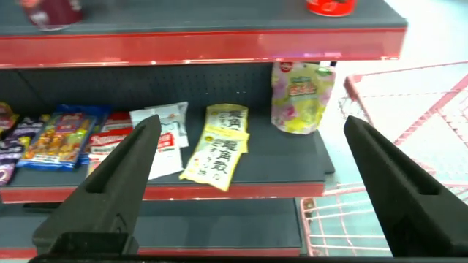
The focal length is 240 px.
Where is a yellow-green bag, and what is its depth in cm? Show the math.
Pixel: (219, 146)
Edge pixels: (196, 149), (235, 165)
Size in the image = sqrt((235 - 196)**2 + (165 - 149)**2) = 42 px
Physical size ~ 12.0 cm
Distance = focal length * physical size / size in the image = 240 * 12.0 / 42 = 68.6 cm
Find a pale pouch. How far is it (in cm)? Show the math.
Pixel: (301, 95)
Edge pixels: (272, 95), (328, 100)
Size in the image = sqrt((328 - 272)**2 + (100 - 95)**2) = 56 px
Physical size ~ 15.9 cm
Distance = focal length * physical size / size in the image = 240 * 15.9 / 56 = 68.1 cm
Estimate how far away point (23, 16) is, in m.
0.347
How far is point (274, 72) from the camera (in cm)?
66.0
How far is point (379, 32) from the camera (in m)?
0.307
